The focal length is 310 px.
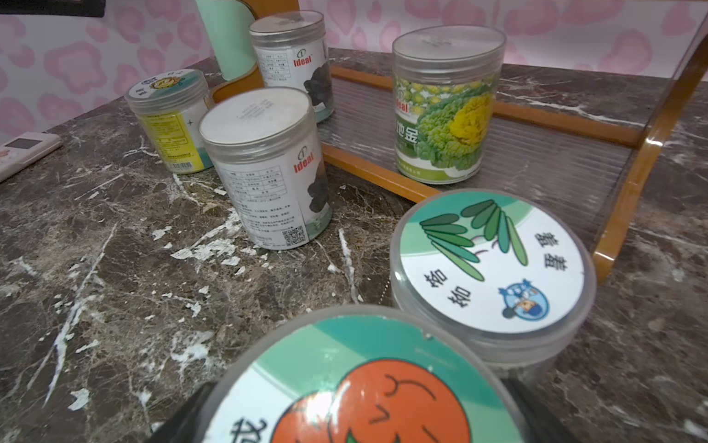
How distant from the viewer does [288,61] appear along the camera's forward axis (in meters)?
0.341

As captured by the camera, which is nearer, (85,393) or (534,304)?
(534,304)

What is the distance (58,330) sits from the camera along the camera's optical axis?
239 millimetres

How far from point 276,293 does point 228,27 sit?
1.626ft

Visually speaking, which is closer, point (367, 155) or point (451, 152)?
point (451, 152)

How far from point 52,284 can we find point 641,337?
45.4cm

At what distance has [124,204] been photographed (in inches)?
13.68

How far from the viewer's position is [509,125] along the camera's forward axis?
0.344 meters

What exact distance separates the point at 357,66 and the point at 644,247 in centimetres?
48.7

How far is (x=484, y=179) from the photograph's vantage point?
0.958 feet

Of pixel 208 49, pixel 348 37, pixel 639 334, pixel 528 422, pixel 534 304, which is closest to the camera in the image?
pixel 528 422

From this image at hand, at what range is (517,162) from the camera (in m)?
0.304

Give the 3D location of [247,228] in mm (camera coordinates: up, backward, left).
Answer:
(-6, -265, 92)

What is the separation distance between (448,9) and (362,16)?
0.601 feet

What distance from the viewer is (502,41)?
22.8 cm

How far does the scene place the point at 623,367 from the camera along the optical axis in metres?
0.179

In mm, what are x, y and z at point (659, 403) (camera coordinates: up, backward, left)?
(-91, -165, -164)

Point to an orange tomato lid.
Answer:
(370, 429)
